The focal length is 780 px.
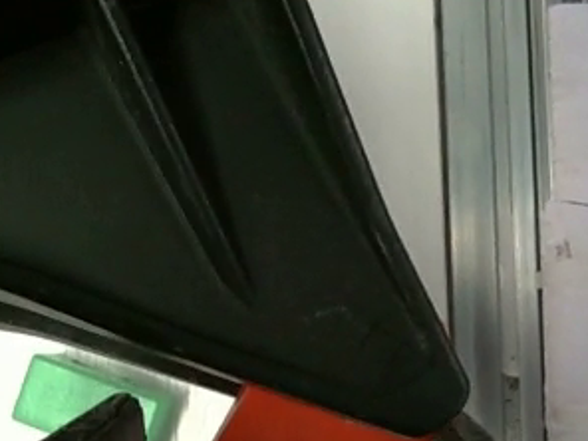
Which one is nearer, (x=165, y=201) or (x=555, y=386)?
(x=165, y=201)

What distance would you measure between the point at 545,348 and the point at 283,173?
264 millimetres

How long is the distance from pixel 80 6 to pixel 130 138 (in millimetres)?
17

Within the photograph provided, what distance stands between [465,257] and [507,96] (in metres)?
0.077

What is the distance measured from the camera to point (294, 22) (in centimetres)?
10.7

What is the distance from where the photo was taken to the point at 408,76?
36.8cm

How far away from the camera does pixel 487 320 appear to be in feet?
1.155

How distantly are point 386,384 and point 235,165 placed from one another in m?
0.038

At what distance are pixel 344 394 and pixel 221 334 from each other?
20 millimetres

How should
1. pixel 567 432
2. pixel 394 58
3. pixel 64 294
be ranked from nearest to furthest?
pixel 64 294, pixel 567 432, pixel 394 58

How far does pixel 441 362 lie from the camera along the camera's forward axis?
0.113 m

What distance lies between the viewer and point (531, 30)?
0.370m

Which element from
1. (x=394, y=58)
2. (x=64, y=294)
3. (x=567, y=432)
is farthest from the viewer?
(x=394, y=58)

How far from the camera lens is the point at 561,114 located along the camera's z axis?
35.7 cm

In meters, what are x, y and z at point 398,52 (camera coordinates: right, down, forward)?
(0.048, -0.076, 0.370)

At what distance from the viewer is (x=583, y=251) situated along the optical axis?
0.347 meters

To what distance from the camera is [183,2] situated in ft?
0.361

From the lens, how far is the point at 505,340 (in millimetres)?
350

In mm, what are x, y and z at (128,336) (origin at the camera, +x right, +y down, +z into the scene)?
(-23, 16, 107)

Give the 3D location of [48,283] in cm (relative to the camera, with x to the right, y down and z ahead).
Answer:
(-3.2, 0.8, 10.2)

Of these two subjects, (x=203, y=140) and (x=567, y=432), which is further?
(x=567, y=432)
